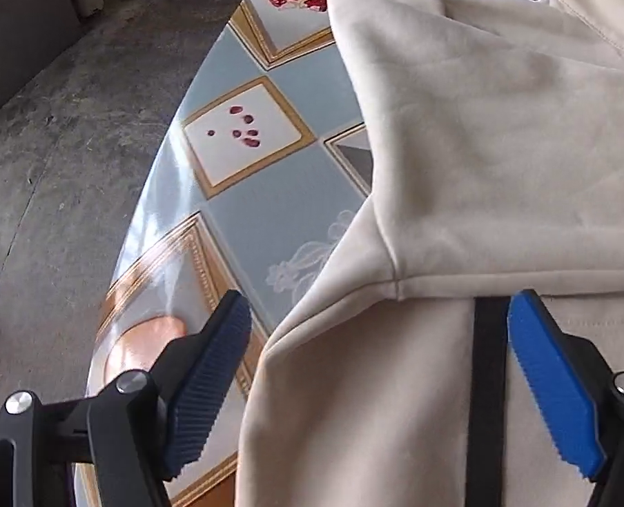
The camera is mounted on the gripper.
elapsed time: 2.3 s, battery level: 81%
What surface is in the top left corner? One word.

Floor

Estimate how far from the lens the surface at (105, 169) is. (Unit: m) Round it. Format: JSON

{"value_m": 0.80}

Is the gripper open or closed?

It is open.

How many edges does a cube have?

A cube has 12 edges.

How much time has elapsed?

The elapsed time is 2.3 s.

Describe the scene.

A cream garment with a dark stripe lies on a round table whose blue-grey cover is printed with framed pictures. Two black gripper fingers with blue ridged pads reach in from the lower part of the view. A grey concrete-looking floor shows at the upper left.

